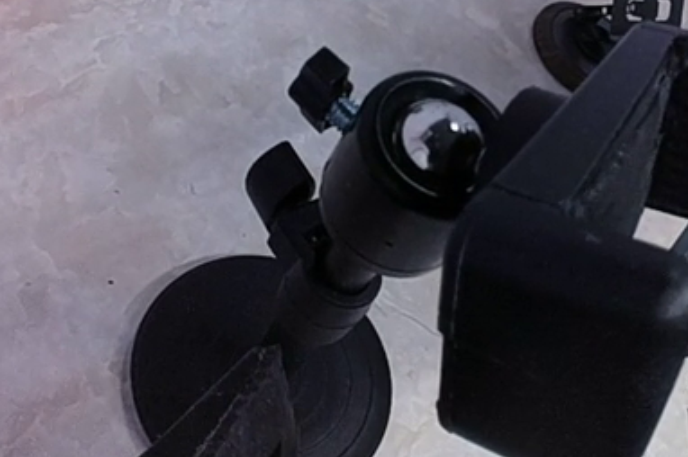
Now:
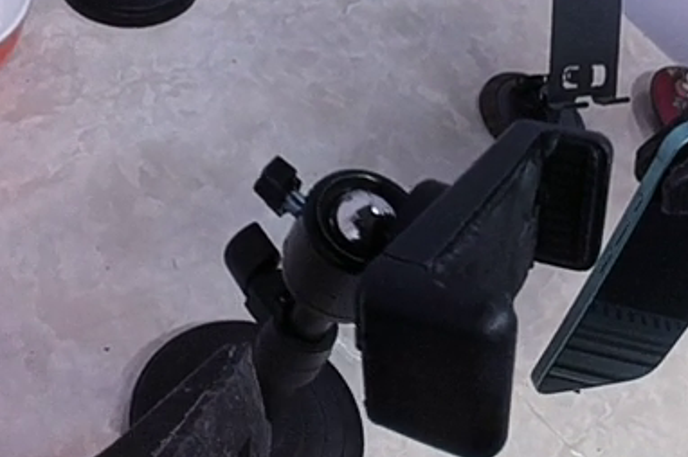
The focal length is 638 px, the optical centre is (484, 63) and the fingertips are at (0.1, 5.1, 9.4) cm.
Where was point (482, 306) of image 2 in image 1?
[662, 275]
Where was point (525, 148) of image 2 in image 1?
[661, 53]
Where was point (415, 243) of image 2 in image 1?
[536, 172]
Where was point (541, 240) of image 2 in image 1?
[656, 180]
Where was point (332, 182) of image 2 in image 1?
[396, 86]
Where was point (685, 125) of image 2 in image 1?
out of view
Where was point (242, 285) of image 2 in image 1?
[265, 218]
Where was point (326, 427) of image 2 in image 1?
[351, 378]
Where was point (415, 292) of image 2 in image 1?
[550, 249]
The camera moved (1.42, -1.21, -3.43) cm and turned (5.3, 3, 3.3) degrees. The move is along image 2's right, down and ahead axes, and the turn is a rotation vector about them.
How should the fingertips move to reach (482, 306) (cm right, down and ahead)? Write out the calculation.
Match in image 1: (662, 275)
Lens distortion: significant, but it mostly cancels in the depth
With the camera's turn undone = (662, 275) rotated by (-5.3, -3, -3.3) degrees = (646, 329)
Shift in x = 646 - 482 = 164 px
Pixels from centre = 646 - 484 = 162 px
Depth = (focal length × move right - pixels from centre × move ahead) / shift = (638 × 1.42 - 162 × (-3.43)) / 164 = (905.96 - (-555.66)) / 164 = 1461.62 / 164 = 8.9 cm
Right of the camera ≈ 0.0 cm
Down from the camera ≈ 3.6 cm
Offset = (right, down, depth) - fingertips = (0.0, 3.6, 8.9) - (0.1, 5.1, 9.4) = (-0.1, -1.5, -0.5) cm
Would closing now pinch that exact spot? maybe
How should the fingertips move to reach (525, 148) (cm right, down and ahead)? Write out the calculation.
Match in image 1: (661, 53)
Lens distortion: small
With the camera's turn undone = (661, 53) rotated by (-5.3, -3, -3.3) degrees = (627, 103)
Shift in x = 627 - 525 = 102 px
Pixels from centre = 627 - 484 = 143 px
Depth = (focal length × move right - pixels from centre × move ahead) / shift = (638 × 1.42 - 143 × (-3.43)) / 102 = (905.96 - (-490.49)) / 102 = 1396.45 / 102 = 13.7 cm
Right of the camera = (x - centre x) × depth / focal length = (525 - 484) × 13.7 / 638 = 0.9 cm
Down from the camera = (y - centre y) × depth / focal length = (148 - 63) × 13.7 / 638 = 1.8 cm
Offset = (right, down, depth) - fingertips = (0.9, 1.8, 13.7) - (0.1, 5.1, 9.4) = (0.8, -3.3, 4.3) cm
Would closing now pinch that exact spot? no
